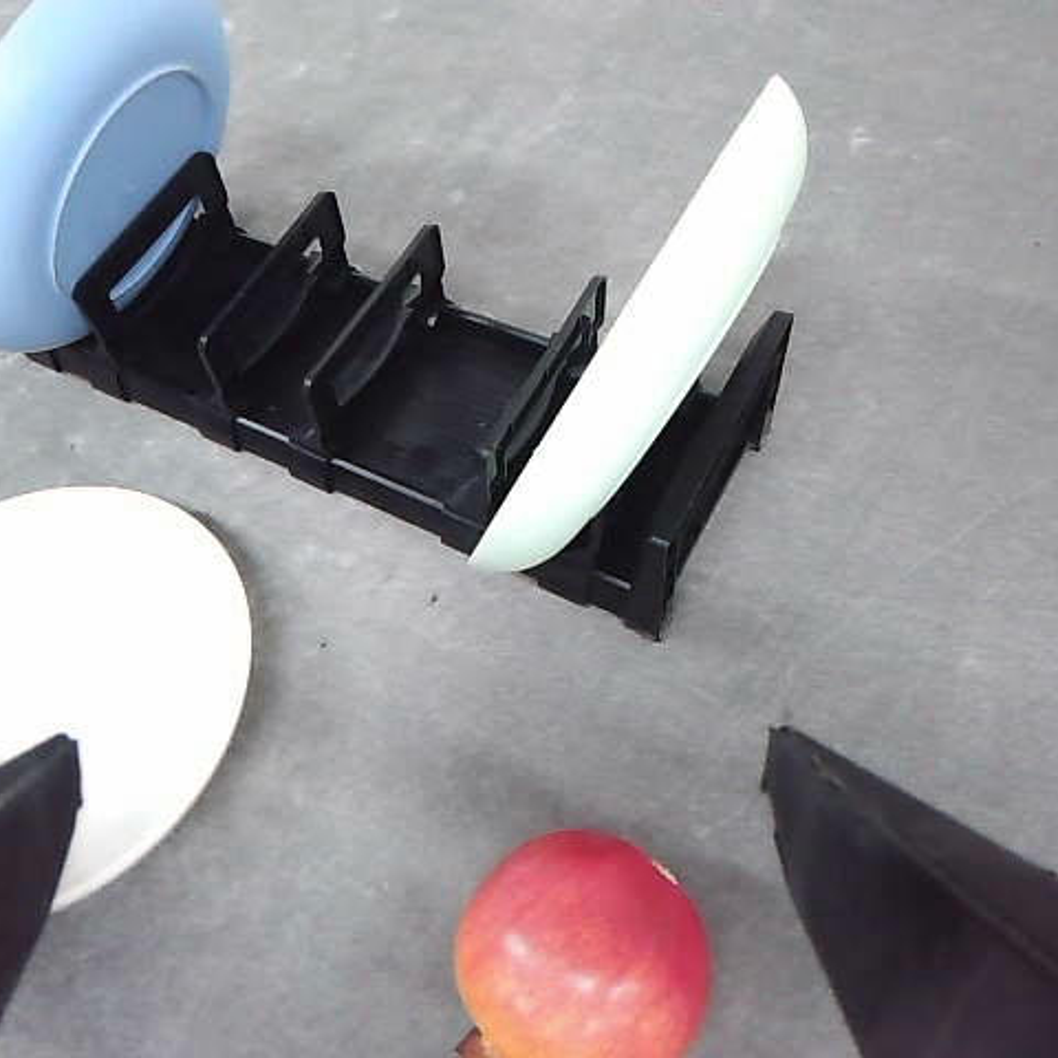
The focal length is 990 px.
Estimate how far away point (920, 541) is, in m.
0.420
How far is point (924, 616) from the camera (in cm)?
40.4
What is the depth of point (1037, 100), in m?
0.536
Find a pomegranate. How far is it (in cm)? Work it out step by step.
Location: (585, 946)
Edges: (455, 943), (708, 943)
Size in pixels = 708 − 455 = 253 px
True size ≈ 7.9 cm
Distance = focal length × true size ÷ size in pixels = 990 × 7.9 ÷ 253 = 30.9 cm
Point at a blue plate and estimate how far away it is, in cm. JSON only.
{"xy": [76, 168], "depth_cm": 41.1}
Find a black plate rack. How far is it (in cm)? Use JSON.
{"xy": [406, 400], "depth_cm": 49.6}
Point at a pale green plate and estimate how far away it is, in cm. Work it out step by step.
Location: (651, 333)
Edges: (516, 571), (804, 116)
Size in pixels = √((804 − 516)² + (571 − 116)²) = 538 px
True size ≈ 17.0 cm
Distance = focal length × true size ÷ size in pixels = 990 × 17.0 ÷ 538 = 31.3 cm
